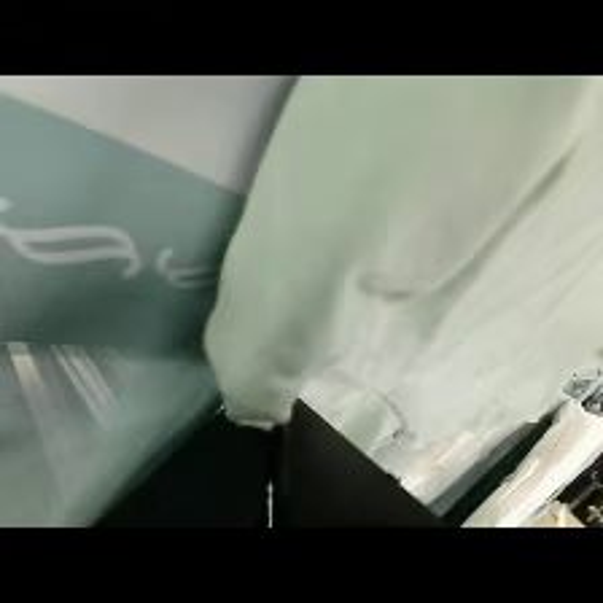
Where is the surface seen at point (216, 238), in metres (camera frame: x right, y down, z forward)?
(-0.014, -0.016, 0.144)

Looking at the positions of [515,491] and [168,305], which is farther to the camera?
[515,491]

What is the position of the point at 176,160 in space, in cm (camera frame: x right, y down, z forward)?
(-2.0, -2.9, 12.2)

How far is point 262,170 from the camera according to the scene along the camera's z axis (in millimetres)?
137

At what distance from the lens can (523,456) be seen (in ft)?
2.71

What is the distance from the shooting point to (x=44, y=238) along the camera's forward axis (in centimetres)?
11.4

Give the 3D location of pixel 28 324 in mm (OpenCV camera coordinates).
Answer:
(-49, 2, 125)

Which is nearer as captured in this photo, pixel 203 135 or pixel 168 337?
pixel 203 135

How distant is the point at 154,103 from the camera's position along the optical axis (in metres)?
0.11

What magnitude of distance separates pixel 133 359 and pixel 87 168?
0.06m

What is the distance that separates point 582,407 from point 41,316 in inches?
32.28

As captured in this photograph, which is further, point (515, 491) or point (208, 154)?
point (515, 491)

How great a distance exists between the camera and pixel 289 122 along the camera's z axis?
13.0 centimetres

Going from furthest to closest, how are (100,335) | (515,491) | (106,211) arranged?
(515,491), (100,335), (106,211)

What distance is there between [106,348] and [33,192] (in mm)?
47

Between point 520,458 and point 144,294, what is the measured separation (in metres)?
0.79

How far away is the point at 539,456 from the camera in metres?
0.82

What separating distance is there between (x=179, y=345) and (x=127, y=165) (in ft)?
0.19

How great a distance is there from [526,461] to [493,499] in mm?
64

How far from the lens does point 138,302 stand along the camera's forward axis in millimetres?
141

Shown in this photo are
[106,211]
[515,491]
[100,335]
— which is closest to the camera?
[106,211]

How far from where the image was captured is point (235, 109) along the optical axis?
0.404ft

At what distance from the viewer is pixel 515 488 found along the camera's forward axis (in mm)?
828
